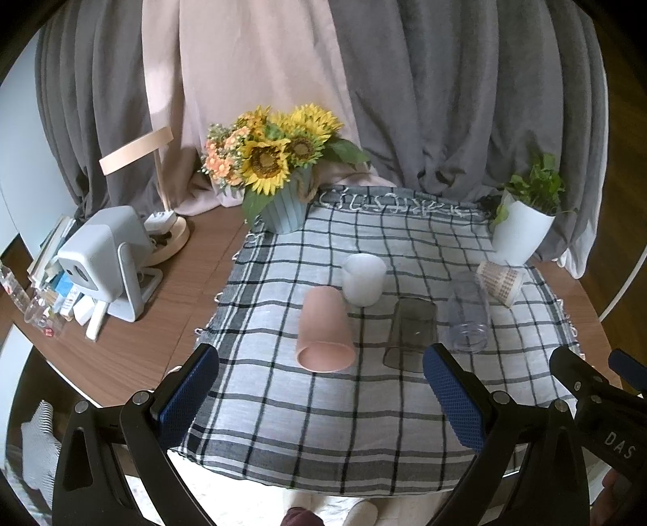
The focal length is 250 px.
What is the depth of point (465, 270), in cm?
45.6
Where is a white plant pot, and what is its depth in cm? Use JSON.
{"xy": [524, 229], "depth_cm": 39.3}
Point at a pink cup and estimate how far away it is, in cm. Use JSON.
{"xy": [324, 342], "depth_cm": 28.1}
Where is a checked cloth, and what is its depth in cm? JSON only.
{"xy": [367, 428], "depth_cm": 26.4}
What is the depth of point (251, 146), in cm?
34.6
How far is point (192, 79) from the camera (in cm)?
38.3
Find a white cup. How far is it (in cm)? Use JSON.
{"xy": [369, 287], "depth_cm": 36.7}
